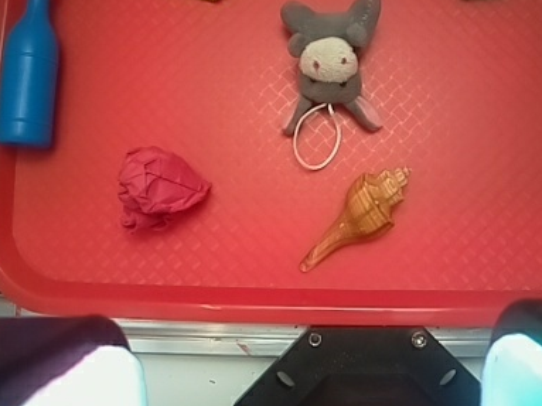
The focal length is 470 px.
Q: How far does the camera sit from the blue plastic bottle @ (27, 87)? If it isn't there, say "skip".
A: Approx. 28.8 cm
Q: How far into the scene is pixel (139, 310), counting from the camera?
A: Approx. 28.4 cm
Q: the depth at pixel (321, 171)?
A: Approx. 29.0 cm
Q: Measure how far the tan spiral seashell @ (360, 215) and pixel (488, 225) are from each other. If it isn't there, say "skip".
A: Approx. 8.6 cm
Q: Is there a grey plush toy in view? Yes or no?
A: Yes
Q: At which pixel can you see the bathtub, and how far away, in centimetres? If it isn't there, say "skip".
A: skip
